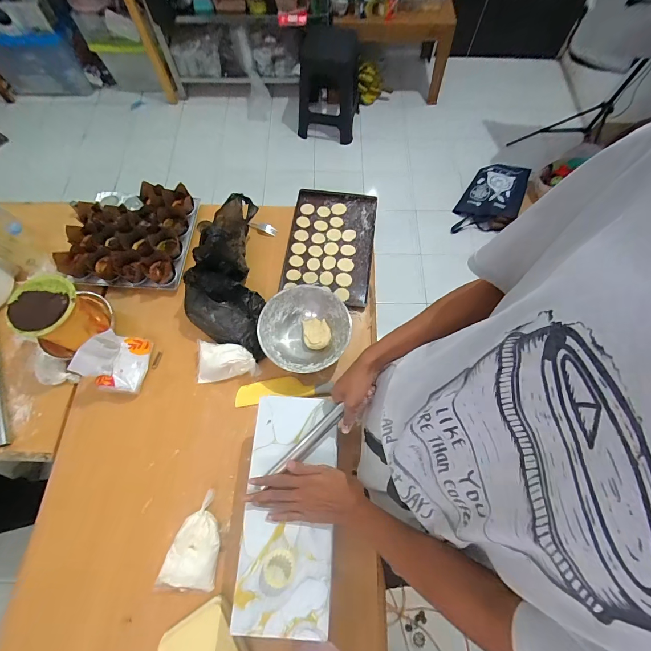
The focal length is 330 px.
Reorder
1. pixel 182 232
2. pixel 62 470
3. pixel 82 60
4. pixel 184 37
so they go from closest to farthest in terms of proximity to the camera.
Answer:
pixel 62 470
pixel 182 232
pixel 184 37
pixel 82 60

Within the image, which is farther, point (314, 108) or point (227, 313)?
point (314, 108)

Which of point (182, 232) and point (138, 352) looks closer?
point (138, 352)

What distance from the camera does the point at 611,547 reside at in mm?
184

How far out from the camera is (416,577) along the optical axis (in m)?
0.41

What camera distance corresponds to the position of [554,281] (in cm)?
26.4

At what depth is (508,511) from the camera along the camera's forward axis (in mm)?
260

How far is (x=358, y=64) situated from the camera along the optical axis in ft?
7.46

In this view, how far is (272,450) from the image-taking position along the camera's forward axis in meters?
0.62

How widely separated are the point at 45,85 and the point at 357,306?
6.971 ft

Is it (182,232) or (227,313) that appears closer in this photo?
(227,313)

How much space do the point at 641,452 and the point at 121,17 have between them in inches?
96.03

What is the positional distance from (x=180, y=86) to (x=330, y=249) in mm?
1854

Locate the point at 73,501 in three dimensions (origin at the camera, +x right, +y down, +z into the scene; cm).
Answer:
(-55.1, 38.5, 71.5)

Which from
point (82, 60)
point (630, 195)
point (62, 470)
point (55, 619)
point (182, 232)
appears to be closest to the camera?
point (630, 195)

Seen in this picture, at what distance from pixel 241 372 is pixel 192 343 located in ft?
0.51

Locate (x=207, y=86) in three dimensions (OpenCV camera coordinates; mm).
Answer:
(-698, -1419, 1937)

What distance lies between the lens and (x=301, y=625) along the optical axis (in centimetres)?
51.9

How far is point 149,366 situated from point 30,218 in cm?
55.9

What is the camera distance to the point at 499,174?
6.552 ft

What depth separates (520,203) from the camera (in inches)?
73.83

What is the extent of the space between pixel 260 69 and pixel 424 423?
2.17m

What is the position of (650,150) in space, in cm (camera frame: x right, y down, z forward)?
(22.7, -12.2, 22.8)
